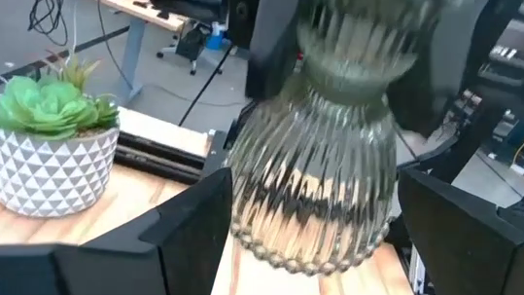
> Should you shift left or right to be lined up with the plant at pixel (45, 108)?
Left for the plant at pixel (45, 108).
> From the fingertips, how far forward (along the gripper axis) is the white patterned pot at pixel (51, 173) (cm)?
It's 23.5 centimeters.
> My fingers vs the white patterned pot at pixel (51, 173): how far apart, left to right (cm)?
About 29.8 centimeters left.
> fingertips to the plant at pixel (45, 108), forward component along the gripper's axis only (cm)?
I'd say 24.5 centimeters.
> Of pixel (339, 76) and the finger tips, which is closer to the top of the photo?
Pixel (339, 76) is closer to the top edge than the finger tips.
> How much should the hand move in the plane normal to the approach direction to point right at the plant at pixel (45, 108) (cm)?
You'd move 29.1 centimeters left and 4.4 centimeters down.
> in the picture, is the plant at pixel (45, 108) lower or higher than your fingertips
The plant at pixel (45, 108) is higher in the picture.
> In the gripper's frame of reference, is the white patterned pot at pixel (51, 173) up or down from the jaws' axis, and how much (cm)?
It's 12.2 centimeters down in the gripper's frame.
